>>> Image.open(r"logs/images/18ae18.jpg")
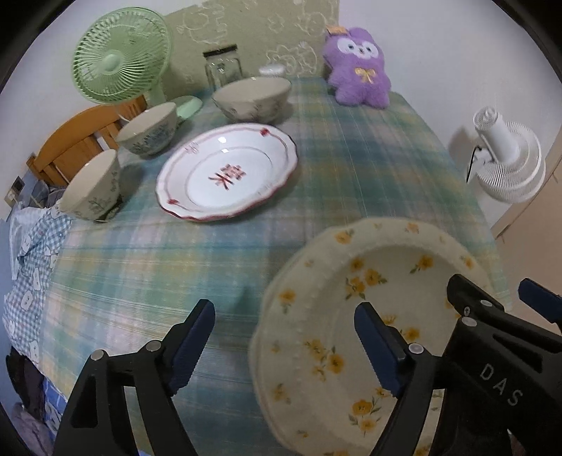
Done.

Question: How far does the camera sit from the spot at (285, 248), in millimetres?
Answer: 212

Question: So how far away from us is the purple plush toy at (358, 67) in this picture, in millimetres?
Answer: 305

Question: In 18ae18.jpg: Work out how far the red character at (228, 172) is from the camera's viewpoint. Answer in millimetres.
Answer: 267

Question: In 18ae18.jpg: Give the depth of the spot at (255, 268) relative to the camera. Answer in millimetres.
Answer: 204

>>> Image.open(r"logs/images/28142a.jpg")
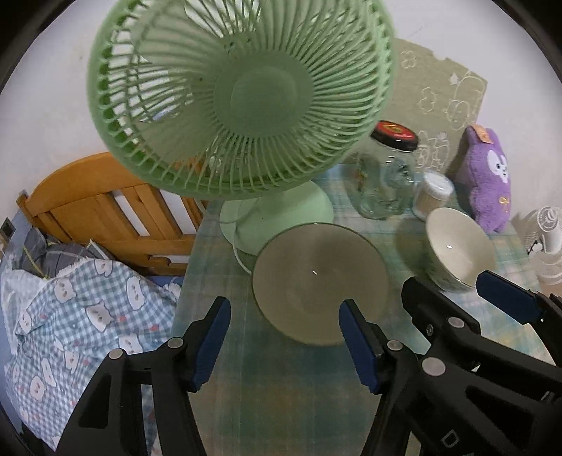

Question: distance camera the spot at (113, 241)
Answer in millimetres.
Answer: 559

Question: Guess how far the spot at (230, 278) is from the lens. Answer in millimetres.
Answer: 270

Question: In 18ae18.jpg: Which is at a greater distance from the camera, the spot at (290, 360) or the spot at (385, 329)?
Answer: spot at (290, 360)

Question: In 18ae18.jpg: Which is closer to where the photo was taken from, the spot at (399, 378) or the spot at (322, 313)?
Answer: spot at (399, 378)

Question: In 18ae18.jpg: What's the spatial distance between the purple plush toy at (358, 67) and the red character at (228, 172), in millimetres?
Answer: 347

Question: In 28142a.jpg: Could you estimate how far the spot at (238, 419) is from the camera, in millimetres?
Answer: 165

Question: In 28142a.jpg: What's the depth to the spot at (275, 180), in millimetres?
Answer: 153

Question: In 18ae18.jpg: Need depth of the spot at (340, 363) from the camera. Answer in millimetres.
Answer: 141

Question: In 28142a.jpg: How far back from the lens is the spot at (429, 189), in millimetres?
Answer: 279

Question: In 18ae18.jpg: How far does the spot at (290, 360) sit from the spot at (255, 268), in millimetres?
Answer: 100

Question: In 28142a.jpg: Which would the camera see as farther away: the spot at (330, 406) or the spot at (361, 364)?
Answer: spot at (330, 406)

